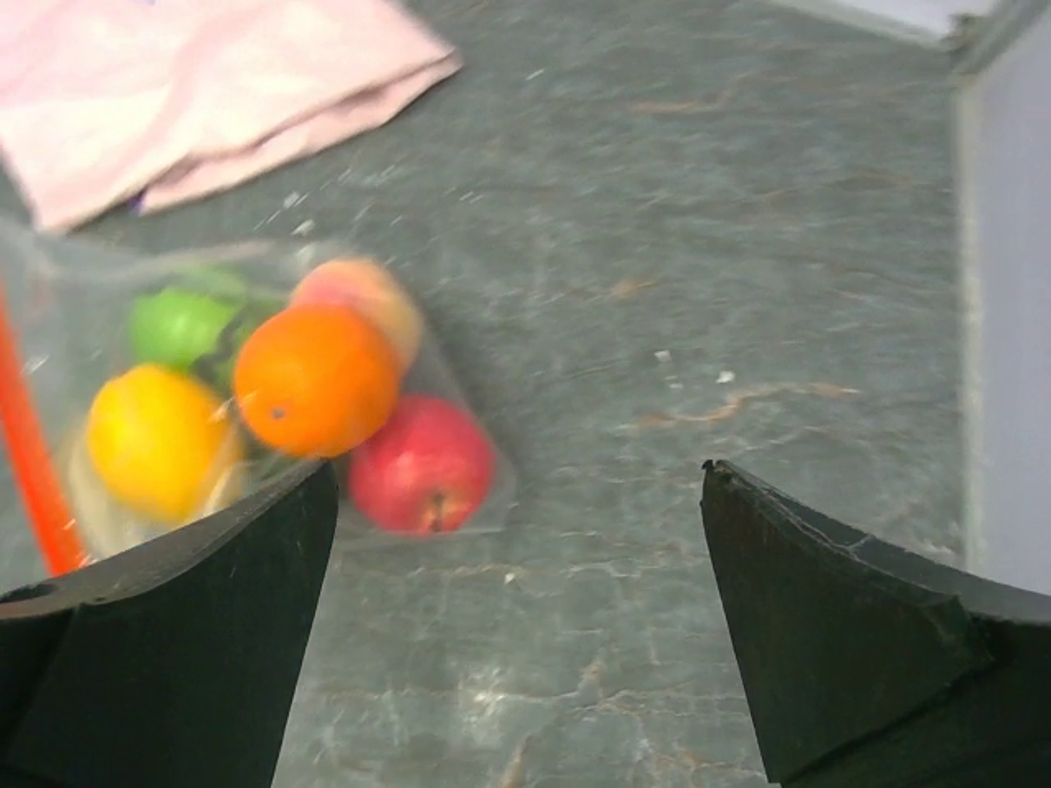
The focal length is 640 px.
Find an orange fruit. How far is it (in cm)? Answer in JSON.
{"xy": [316, 373], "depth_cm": 28.3}
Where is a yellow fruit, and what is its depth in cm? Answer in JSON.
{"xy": [166, 444], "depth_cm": 29.2}
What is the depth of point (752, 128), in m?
0.527
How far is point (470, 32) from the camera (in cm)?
51.8
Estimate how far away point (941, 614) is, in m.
0.065
